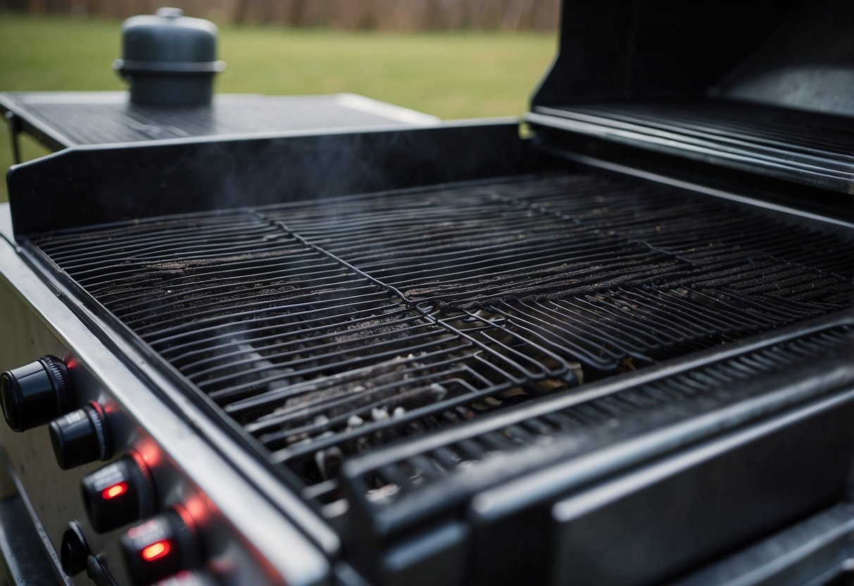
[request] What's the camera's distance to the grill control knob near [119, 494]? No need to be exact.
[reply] 0.73 meters
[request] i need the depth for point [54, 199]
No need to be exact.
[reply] 0.99 meters
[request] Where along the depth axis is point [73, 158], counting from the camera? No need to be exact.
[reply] 0.99 meters
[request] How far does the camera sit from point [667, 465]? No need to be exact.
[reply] 0.69 meters
